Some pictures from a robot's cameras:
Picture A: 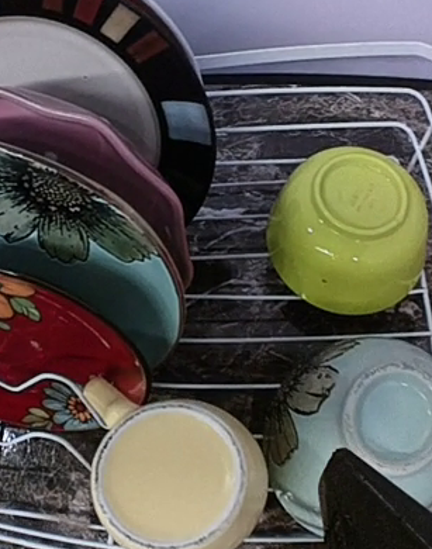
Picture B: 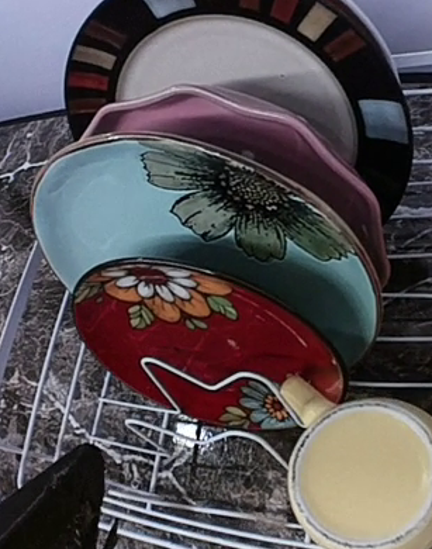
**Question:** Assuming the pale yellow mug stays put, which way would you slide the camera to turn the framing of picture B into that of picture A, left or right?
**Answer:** Right

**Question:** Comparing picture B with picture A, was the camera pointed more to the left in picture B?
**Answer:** Yes

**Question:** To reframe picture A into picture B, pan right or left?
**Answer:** Left

